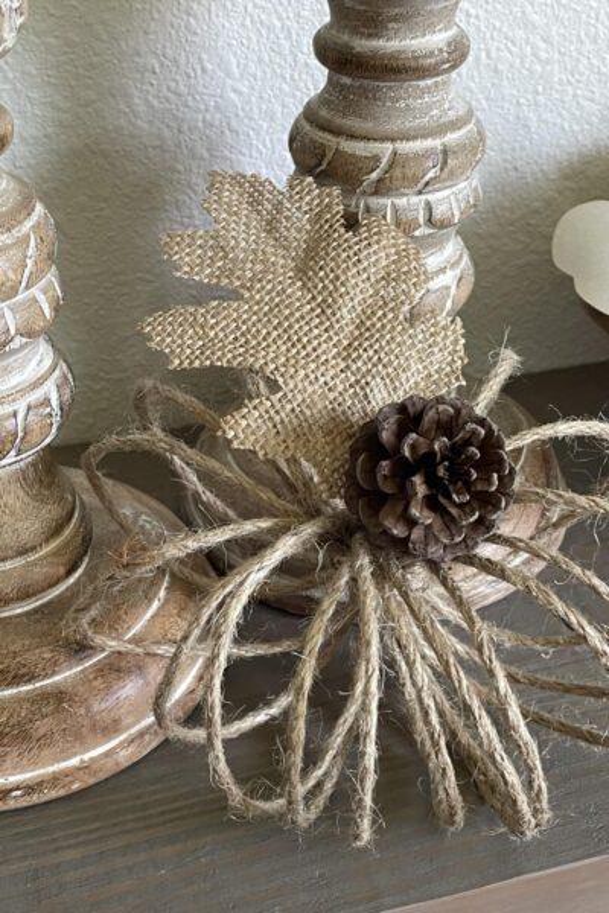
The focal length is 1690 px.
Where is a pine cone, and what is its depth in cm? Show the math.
Position in the image: (430, 478)
Edge pixels: (346, 492), (510, 464)
Apparent size = √((510 − 346)² + (492 − 464)²) = 166 px
Real size ≈ 4.3 cm
Distance = focal length × real size ÷ apparent size = 1690 × 4.3 ÷ 166 = 43.8 cm
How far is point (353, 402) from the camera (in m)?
0.460
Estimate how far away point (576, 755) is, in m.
0.490
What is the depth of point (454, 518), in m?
0.436
